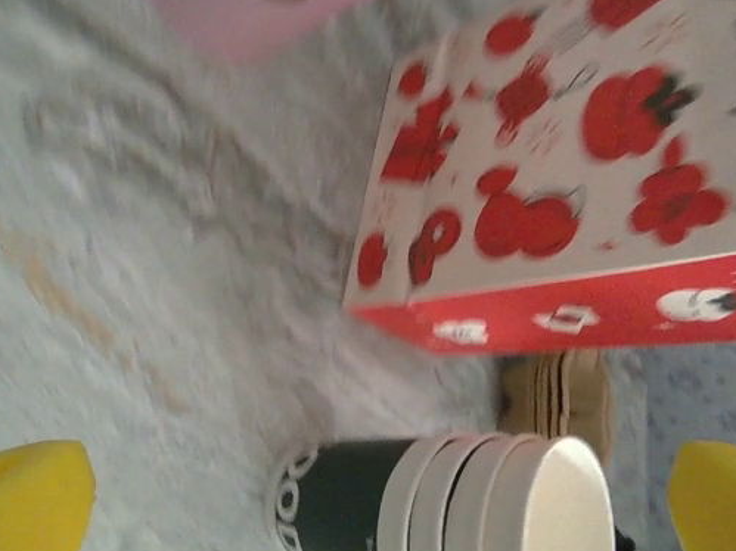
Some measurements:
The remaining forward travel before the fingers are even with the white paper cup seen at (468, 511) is 90 mm.
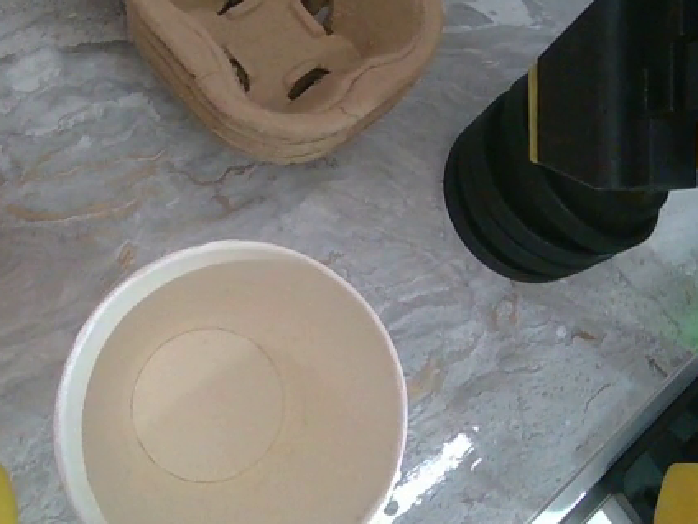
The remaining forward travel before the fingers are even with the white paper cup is 143 mm.
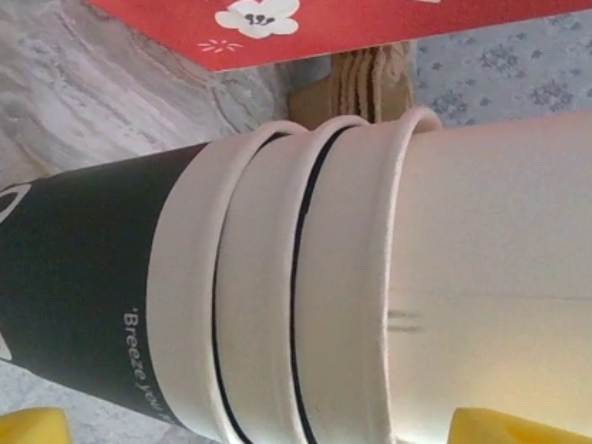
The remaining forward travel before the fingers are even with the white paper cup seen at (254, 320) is 21 mm.
